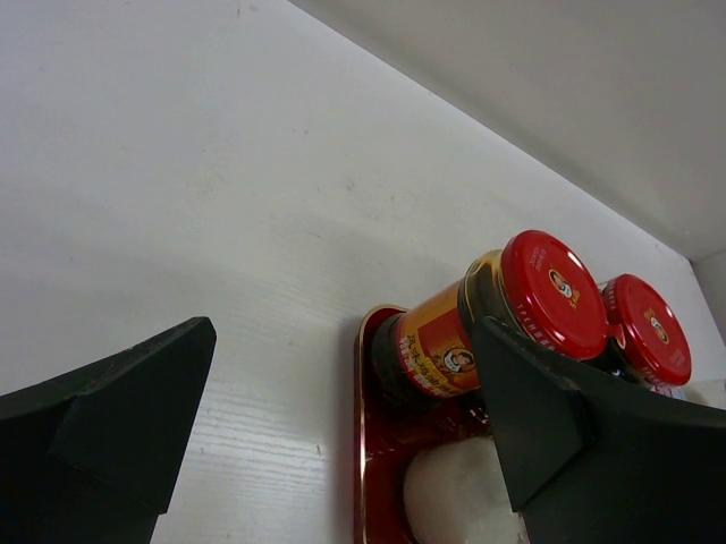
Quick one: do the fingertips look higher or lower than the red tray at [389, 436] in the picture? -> Higher
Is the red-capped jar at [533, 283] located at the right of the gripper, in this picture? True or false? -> True
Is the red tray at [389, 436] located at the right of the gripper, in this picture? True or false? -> True
